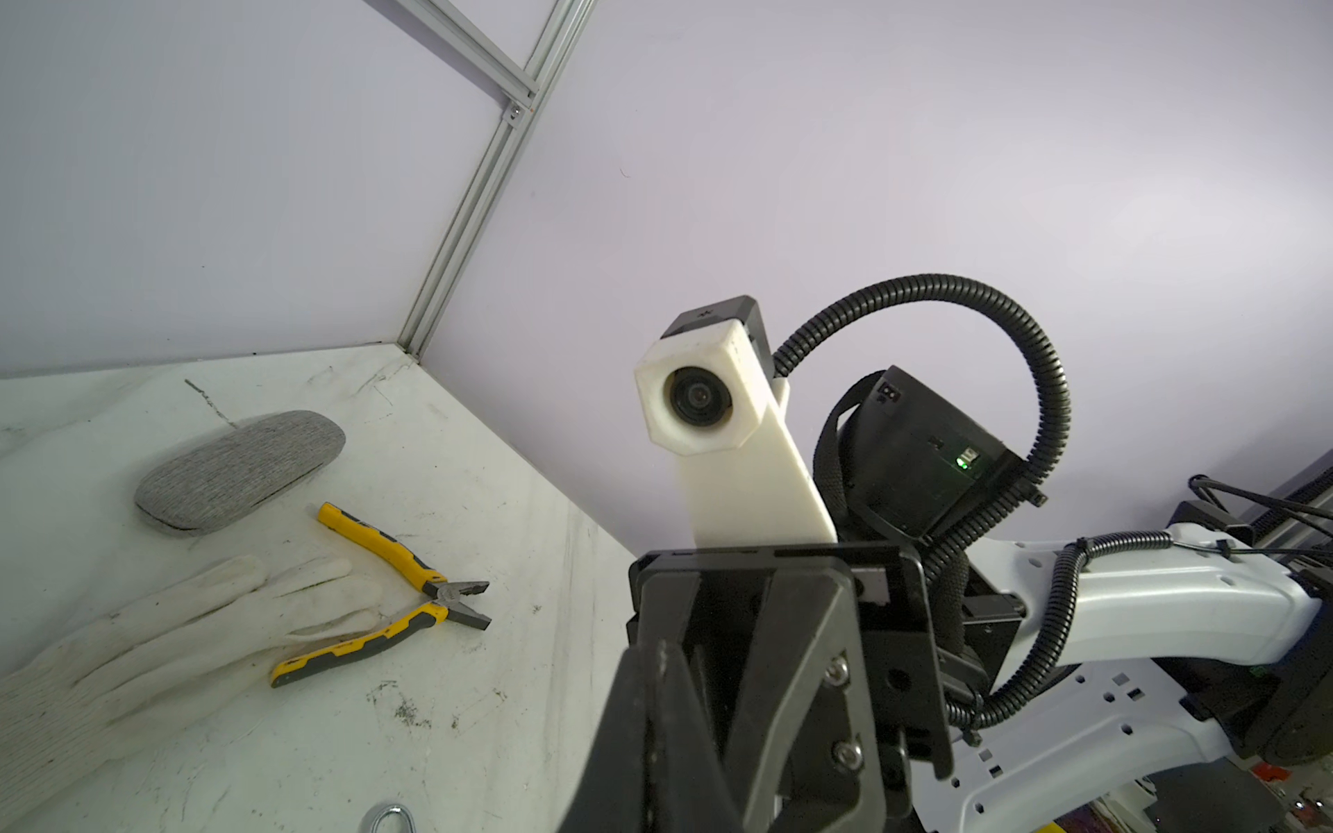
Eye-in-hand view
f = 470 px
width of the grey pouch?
Just about 0.06 m.
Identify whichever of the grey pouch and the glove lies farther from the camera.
The grey pouch is farther.
